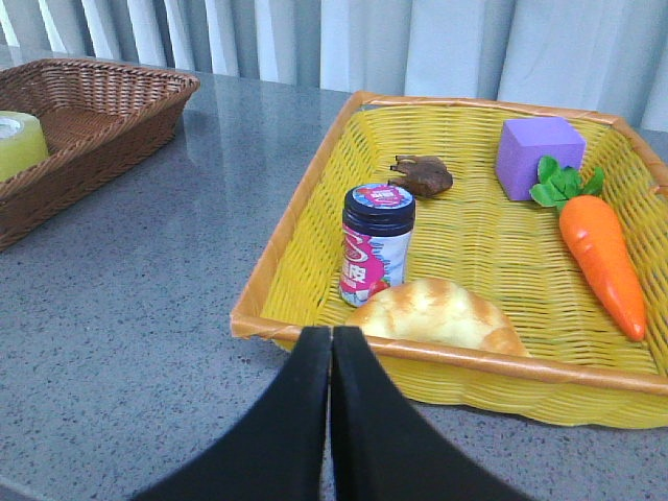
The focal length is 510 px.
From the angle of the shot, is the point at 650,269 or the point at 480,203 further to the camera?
the point at 480,203

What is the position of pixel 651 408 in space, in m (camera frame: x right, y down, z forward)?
(0.151, 0.081, 0.248)

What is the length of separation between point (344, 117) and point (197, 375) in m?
0.272

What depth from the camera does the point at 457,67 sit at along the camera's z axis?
64.3cm

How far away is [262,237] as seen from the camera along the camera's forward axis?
17.14 inches

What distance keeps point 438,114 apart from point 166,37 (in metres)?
0.479

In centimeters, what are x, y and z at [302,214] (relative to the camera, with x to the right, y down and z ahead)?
(-2.4, -1.7, 33.6)

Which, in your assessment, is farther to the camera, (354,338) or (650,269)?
(650,269)

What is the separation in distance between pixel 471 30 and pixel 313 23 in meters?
0.213

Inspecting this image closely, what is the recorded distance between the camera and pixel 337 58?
2.272 ft

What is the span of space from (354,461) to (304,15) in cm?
71.2

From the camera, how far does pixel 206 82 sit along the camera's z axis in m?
0.741

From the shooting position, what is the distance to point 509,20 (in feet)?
1.993

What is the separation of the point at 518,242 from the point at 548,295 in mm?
64

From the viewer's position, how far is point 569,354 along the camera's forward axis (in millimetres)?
324

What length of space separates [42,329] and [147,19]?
557mm

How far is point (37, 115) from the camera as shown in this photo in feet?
2.112

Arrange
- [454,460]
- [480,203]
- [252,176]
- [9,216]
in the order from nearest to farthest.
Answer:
1. [454,460]
2. [9,216]
3. [480,203]
4. [252,176]

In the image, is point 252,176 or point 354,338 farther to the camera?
point 252,176

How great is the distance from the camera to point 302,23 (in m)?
0.701

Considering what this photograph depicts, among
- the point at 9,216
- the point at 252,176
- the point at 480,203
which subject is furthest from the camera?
the point at 252,176

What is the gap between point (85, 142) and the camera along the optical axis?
0.439 meters

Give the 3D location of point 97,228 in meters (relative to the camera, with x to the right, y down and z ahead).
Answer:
(-0.208, -0.010, 0.446)
